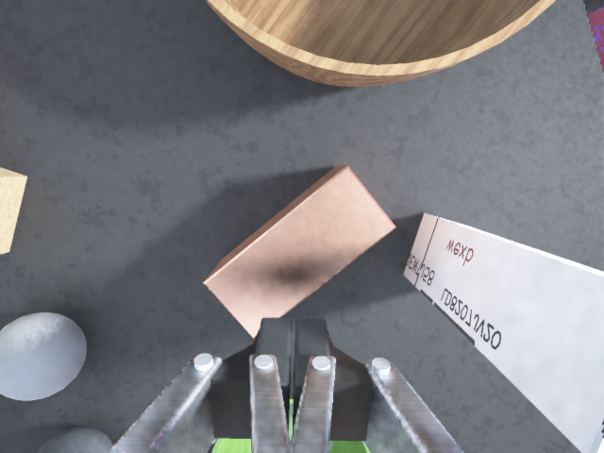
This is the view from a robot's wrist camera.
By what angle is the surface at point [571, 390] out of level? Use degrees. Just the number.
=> 90
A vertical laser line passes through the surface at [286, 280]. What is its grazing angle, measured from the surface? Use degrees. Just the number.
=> 90
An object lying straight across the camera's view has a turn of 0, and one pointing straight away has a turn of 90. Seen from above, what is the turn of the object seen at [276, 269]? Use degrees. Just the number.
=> 39
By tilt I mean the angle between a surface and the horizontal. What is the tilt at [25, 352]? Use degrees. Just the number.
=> 36
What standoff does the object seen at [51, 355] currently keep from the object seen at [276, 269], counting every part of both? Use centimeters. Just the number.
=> 7.5
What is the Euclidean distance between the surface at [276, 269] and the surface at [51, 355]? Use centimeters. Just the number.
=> 11.0
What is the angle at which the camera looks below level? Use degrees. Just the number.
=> 81
